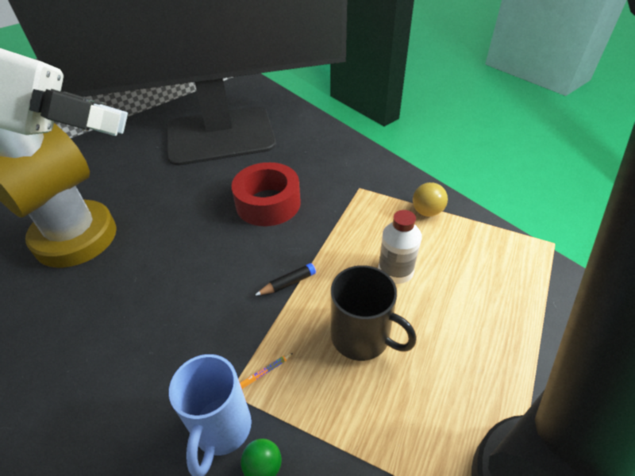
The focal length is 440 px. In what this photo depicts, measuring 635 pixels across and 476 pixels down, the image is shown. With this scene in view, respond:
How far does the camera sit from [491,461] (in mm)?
387

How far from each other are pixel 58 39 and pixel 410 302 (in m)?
0.72

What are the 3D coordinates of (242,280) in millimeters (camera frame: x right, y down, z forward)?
(-114, 64, 662)

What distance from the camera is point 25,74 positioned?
0.31 m

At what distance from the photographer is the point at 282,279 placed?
637mm

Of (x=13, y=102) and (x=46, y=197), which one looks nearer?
(x=13, y=102)

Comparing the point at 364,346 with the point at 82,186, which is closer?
the point at 364,346

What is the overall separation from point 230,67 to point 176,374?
60.4 centimetres

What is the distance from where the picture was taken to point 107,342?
59.4 cm

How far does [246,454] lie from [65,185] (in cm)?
45.1

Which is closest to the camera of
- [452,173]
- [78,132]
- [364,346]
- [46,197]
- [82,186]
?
[364,346]

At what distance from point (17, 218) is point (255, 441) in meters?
0.61

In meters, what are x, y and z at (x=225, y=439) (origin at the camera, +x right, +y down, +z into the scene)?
(-0.098, 0.215, 0.465)

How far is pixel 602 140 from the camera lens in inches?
94.37

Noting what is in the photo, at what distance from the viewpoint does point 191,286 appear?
0.66 metres

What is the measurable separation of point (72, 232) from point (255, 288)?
0.986ft

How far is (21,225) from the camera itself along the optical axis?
2.484 feet

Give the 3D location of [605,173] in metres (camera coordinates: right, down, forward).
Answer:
(1.451, -0.326, 2.199)

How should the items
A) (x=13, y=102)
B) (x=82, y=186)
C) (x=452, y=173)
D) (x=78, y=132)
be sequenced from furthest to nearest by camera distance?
(x=452, y=173)
(x=78, y=132)
(x=82, y=186)
(x=13, y=102)

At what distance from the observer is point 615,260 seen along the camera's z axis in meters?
0.23

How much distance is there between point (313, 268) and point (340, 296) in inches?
3.68

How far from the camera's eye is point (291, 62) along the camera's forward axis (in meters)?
0.85

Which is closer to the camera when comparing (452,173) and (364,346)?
(364,346)
